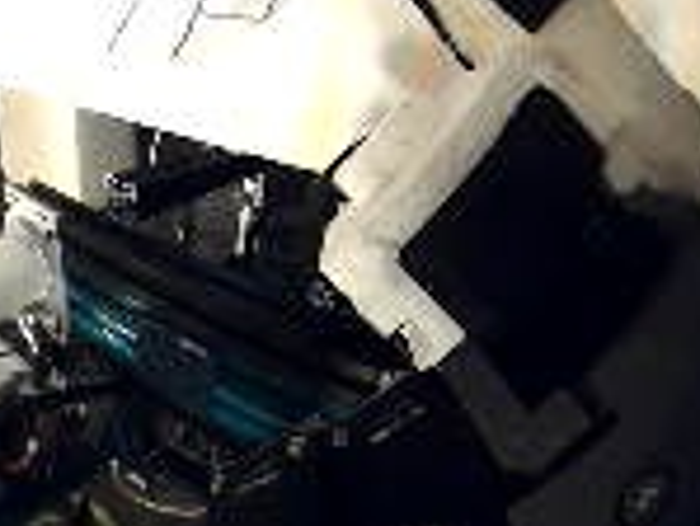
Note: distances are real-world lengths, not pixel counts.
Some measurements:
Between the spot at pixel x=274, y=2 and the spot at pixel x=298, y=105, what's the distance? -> 8.3 centimetres
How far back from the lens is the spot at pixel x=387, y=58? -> 23.1 centimetres
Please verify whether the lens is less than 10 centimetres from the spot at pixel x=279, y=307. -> No
